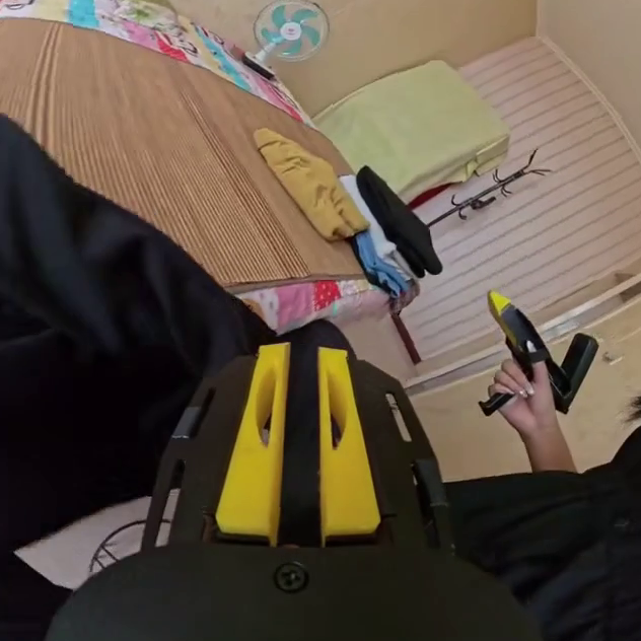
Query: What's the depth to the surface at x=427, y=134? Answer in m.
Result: 1.62 m
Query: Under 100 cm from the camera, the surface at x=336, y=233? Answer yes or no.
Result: yes
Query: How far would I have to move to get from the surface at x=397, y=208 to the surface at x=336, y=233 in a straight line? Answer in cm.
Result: 22 cm
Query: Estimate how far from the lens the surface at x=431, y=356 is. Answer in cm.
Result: 231 cm
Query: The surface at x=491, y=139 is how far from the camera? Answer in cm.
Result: 150 cm
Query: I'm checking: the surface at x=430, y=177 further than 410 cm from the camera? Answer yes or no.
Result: no
